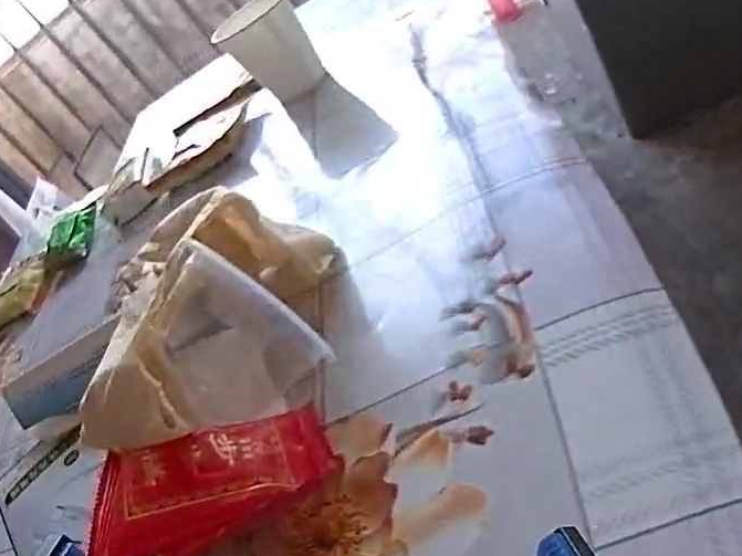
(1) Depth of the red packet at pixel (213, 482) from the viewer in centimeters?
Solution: 25.6
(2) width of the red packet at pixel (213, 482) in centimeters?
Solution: 4.4
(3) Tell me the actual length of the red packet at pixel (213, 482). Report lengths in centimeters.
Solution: 10.4
